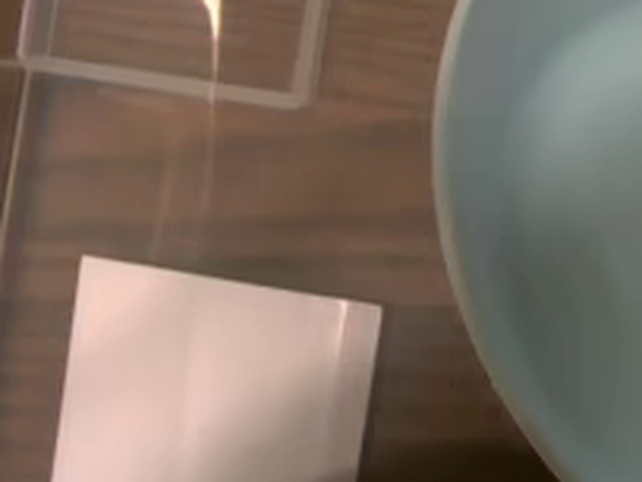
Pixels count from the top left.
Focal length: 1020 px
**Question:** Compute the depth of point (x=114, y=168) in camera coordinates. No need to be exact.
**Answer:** approximately 25 cm

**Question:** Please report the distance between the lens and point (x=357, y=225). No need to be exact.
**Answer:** approximately 23 cm

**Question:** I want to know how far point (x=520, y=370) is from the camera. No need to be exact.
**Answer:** approximately 16 cm

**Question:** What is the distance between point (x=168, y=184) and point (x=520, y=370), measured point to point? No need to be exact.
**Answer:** approximately 11 cm

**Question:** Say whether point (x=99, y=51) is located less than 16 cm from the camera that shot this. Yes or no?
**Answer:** no

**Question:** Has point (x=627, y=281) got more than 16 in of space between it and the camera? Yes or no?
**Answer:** no

